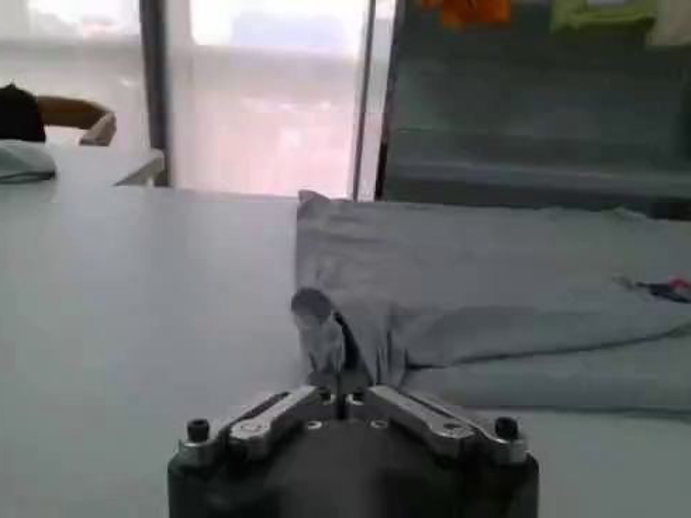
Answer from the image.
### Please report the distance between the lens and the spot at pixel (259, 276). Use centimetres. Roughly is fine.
34 centimetres.

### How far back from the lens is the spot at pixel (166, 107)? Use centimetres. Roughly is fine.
156 centimetres.

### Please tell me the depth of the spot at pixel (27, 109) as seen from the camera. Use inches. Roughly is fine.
53 inches.

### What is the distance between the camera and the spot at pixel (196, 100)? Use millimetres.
1556 millimetres.

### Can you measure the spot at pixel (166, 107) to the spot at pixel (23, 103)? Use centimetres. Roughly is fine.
43 centimetres.

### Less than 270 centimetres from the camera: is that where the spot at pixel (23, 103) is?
Yes.

